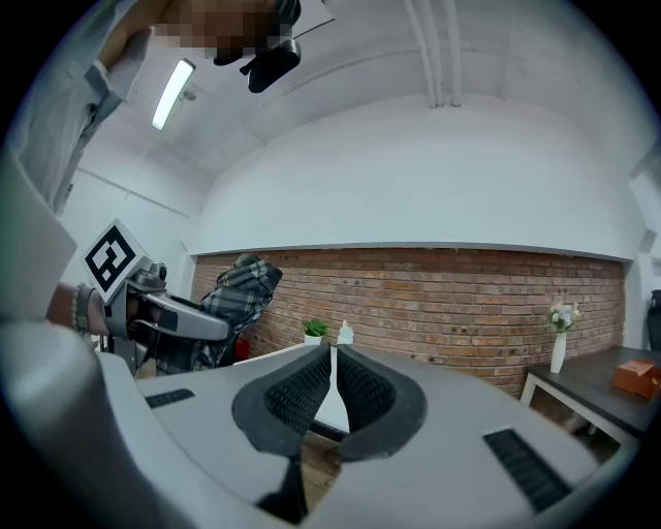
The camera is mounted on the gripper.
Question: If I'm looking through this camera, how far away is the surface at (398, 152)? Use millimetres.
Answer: about 965 mm

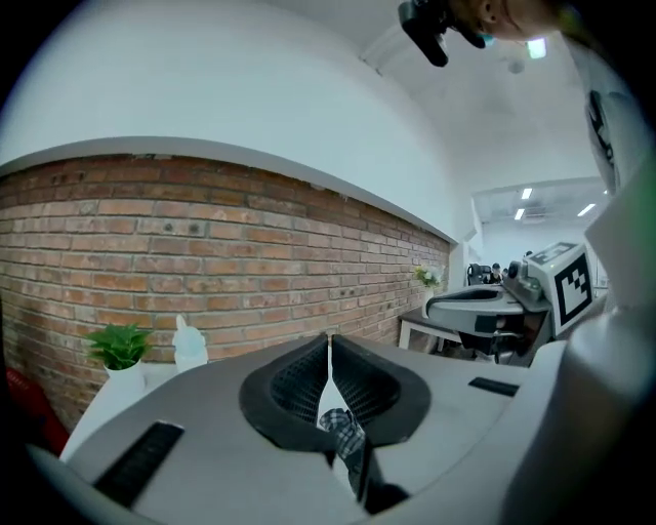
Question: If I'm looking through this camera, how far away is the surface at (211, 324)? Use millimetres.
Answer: about 441 mm

